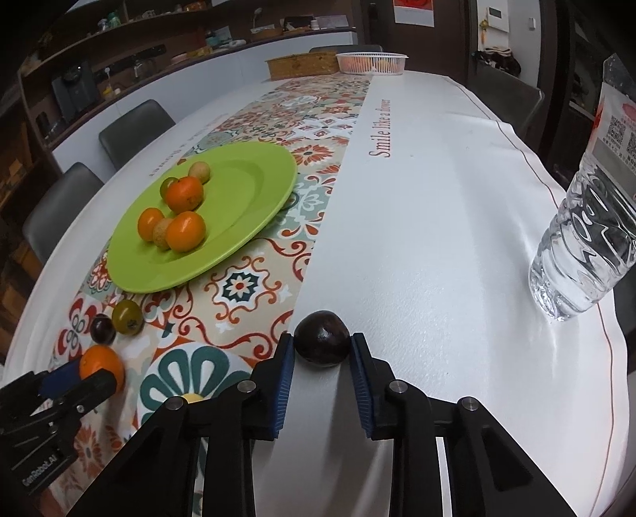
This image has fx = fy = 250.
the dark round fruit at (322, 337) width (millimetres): 27
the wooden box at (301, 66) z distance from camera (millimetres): 652
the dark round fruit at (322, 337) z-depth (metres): 0.110
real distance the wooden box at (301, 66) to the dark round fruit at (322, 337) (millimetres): 956
